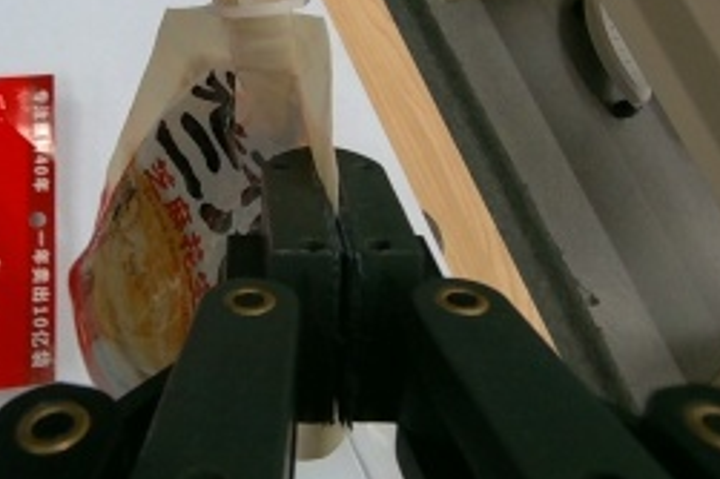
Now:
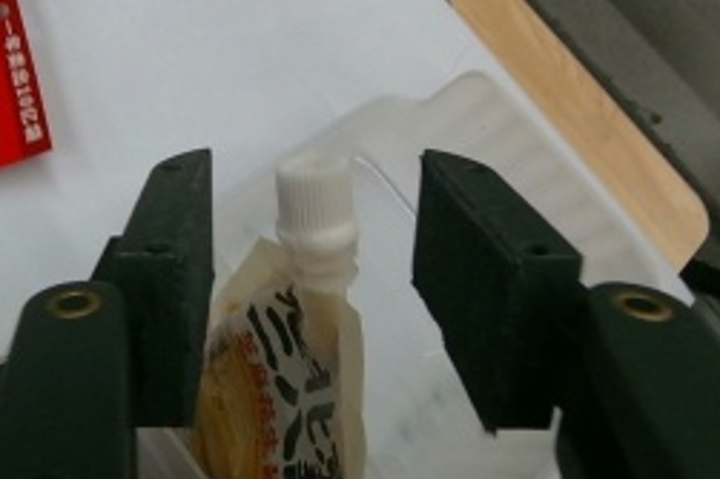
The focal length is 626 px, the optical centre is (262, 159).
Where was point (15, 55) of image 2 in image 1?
[41, 270]
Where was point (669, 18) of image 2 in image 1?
[625, 206]
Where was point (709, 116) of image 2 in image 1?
[641, 308]
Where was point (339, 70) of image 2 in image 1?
hidden
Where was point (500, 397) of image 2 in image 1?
on the gripper
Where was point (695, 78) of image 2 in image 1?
[636, 269]
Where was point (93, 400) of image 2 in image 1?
on the gripper
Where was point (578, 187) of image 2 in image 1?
out of view
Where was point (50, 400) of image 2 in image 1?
on the gripper
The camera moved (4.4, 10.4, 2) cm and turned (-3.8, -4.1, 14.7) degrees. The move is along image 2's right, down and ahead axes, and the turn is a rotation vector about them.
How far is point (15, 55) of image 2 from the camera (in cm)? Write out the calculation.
Same point in image 1: (41, 270)
Lens distortion: small
Corrected for the turn = (41, 270) rotated by (3.8, 4.1, -14.7) degrees = (121, 271)
Shift in y = 271 - 55 = 216 px
Pixels from centre = 271 - 159 = 112 px
Depth = (focal length · move down - pixels from centre · move ahead) / shift = (626 · 10.4 - 112 · 2) / 216 = (6510.4 - 224) / 216 = 6286.4 / 216 = 29.1 cm
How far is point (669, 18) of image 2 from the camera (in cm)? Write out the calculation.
Same point in image 1: (625, 206)
Lens distortion: small
Corrected for the turn = (625, 206) rotated by (3.8, 4.1, -14.7) degrees = (683, 62)
Shift in y = 62 - 18 = 44 px
Pixels from centre = 62 - 159 = -97 px
Depth = (focal length · move down - pixels from centre · move ahead) / shift = (626 · 10.4 - (-97) · 2) / 44 = (6510.4 - (-194)) / 44 = 6704.4 / 44 = 152.4 cm
